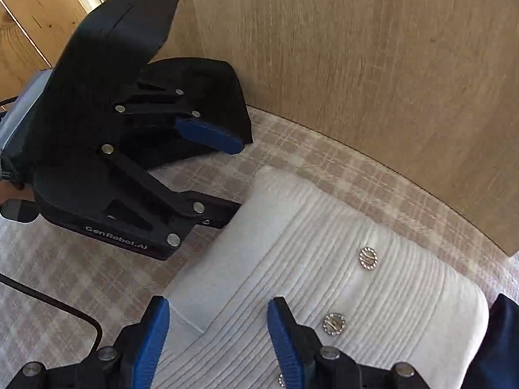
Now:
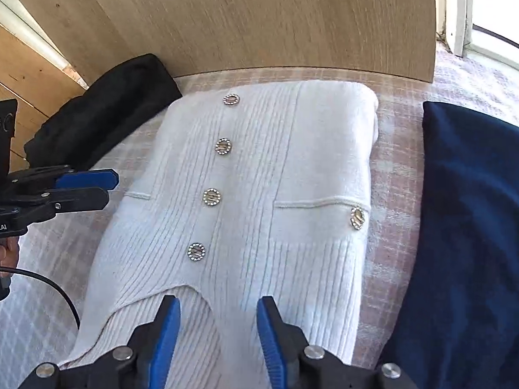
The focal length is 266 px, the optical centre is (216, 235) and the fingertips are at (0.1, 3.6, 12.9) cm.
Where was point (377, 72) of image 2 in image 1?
[474, 226]
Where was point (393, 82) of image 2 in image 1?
[482, 244]
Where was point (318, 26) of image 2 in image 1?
[456, 157]
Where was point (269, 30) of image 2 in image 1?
[400, 125]
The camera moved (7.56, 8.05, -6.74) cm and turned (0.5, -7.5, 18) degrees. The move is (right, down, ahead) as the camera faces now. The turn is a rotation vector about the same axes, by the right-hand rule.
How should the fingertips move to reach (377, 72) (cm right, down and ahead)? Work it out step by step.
Same point in image 1: (474, 226)
Lens distortion: too large to triangulate
Estimated depth ≈ 19.3 cm
Right of the camera ≈ 16.2 cm
Down from the camera ≈ -16.4 cm
Offset = (right, down, depth) - fingertips = (16.2, -16.4, 19.3) - (0.1, 3.6, 12.9) = (16.1, -20.0, 6.4) cm
Would the fingertips close on that exact spot? no
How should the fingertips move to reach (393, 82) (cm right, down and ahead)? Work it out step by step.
Same point in image 1: (482, 244)
Lens distortion: too large to triangulate
Estimated depth ≈ 18.5 cm
Right of the camera ≈ 17.4 cm
Down from the camera ≈ -15.1 cm
Offset = (right, down, depth) - fingertips = (17.4, -15.1, 18.5) - (0.1, 3.6, 12.9) = (17.3, -18.7, 5.6) cm
Would the fingertips close on that exact spot? no
